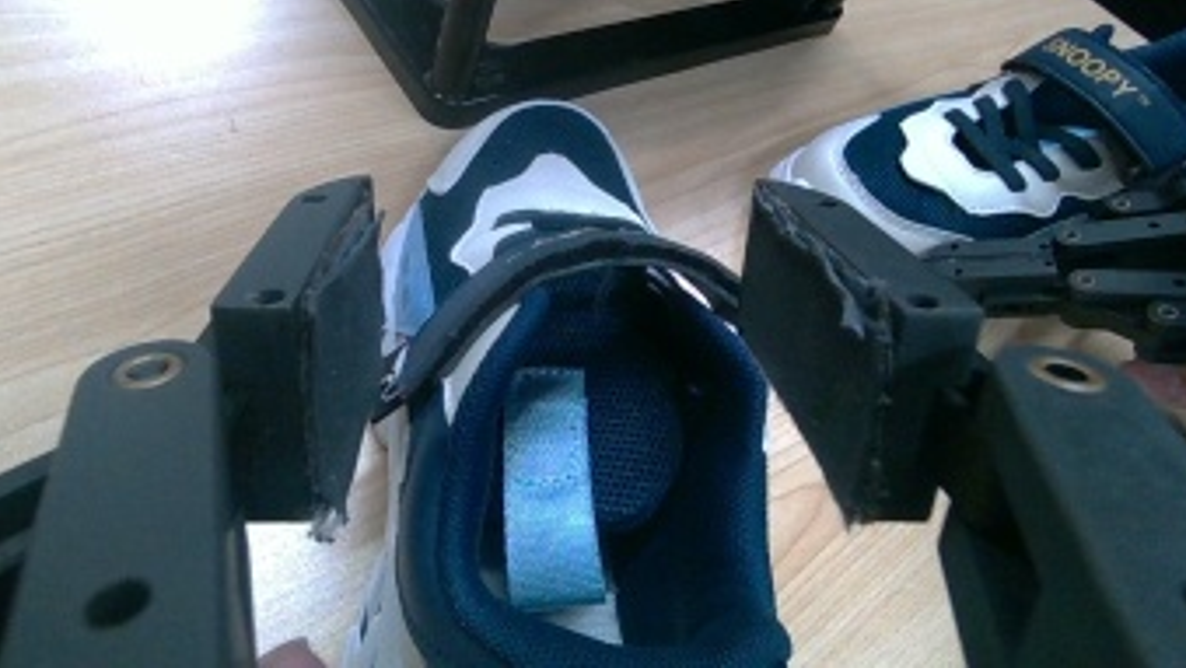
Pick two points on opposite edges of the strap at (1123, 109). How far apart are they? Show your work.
Actual span ≈ 7.1 cm
Edge pixels: (1043, 41), (1185, 161)
Apparent span = √((1185 − 1043)² + (161 − 41)²) = 186 px
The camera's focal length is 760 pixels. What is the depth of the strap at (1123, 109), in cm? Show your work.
Distance from the camera = focal length × actual span ÷ apparent span = 760 × 7.1 ÷ 186 = 29.0 cm
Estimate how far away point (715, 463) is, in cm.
16.4
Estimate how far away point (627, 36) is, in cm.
35.7
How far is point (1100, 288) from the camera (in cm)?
24.4
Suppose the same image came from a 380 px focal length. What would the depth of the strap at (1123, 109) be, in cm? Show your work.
Distance from the camera = focal length × actual span ÷ apparent span = 380 × 7.1 ÷ 186 = 14.5 cm
